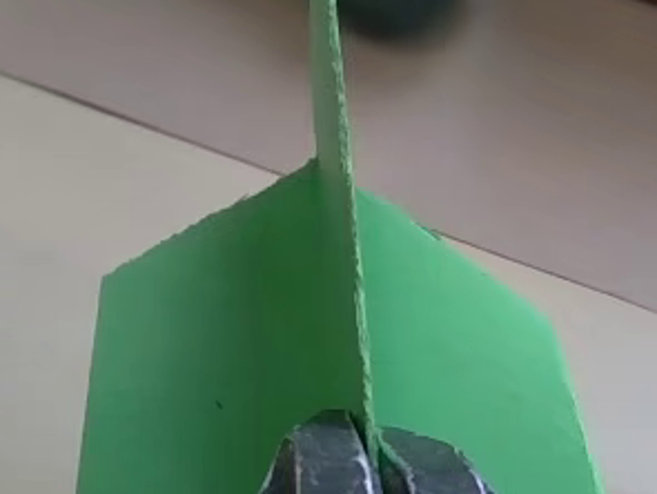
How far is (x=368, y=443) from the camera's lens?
0.084m

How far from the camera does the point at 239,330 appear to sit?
11.9 centimetres

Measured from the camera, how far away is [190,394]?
4.57 inches

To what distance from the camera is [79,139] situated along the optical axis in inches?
8.69

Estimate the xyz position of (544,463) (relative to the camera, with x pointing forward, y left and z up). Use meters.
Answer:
(0.121, -0.030, -0.031)

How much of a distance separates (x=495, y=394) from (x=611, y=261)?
0.112 meters

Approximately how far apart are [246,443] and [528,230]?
13.5 centimetres

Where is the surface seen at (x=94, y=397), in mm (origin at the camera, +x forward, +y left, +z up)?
(128, 35, -22)

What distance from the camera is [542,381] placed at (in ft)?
0.429

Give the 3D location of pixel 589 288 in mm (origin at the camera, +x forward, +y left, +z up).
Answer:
(211, -62, -10)

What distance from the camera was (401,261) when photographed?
127 mm

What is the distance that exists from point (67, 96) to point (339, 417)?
0.169m

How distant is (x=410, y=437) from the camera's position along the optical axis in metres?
0.087

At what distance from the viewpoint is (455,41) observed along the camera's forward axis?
0.302m

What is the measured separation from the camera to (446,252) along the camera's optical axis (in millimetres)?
135
